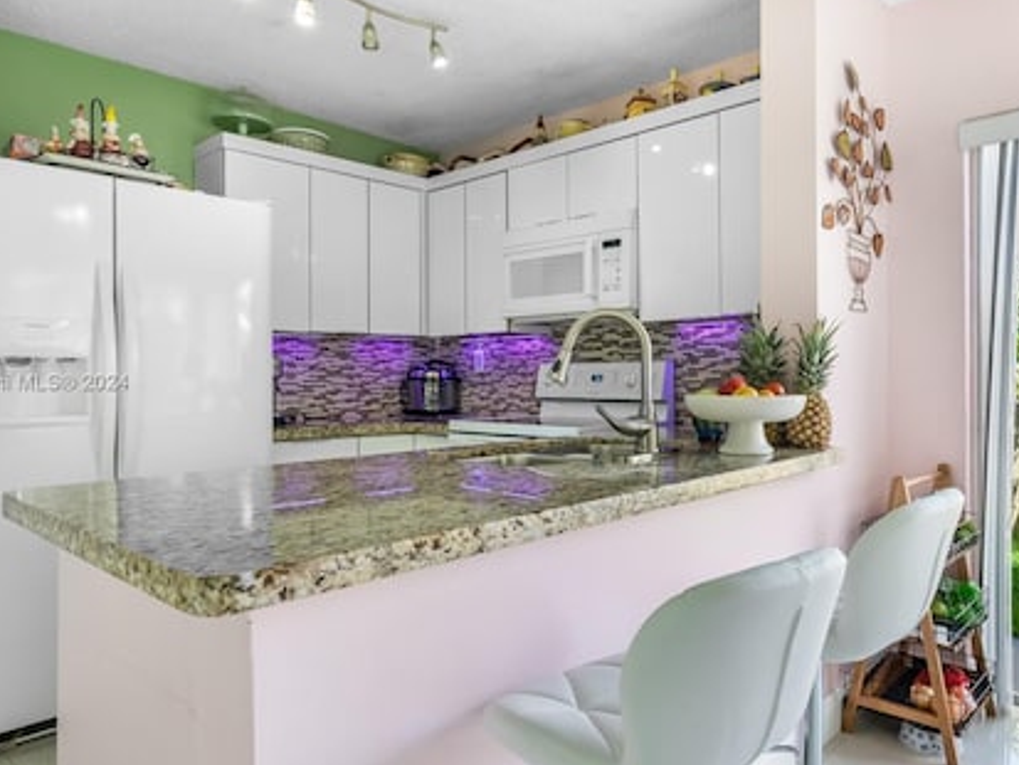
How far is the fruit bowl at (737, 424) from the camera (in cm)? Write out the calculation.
Opposite edges: (683, 403), (804, 406)
Actual size: about 31.5 cm
Apparent size = sqrt((804 - 683)^2 + (406 - 403)^2) = 121 px
Focal length: about 760 px
Distance = focal length * actual size / apparent size = 760 * 31.5 / 121 = 197.9 cm
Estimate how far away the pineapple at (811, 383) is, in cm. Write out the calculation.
Opposite edges: (819, 318), (808, 449)
Actual size: about 38.3 cm
Apparent size = sqrt((819 - 808)^2 + (449 - 318)^2) = 131 px
Distance = focal length * actual size / apparent size = 760 * 38.3 / 131 = 222.2 cm
